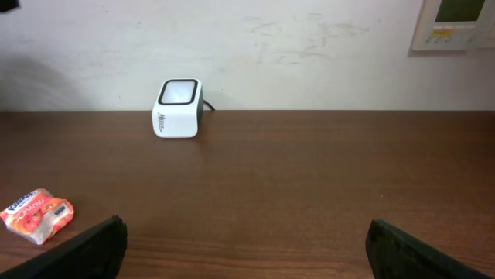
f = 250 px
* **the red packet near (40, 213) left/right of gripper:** left
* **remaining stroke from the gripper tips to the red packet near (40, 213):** 6.3 inches
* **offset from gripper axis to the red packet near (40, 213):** left 9.7 inches, then down 5.3 inches
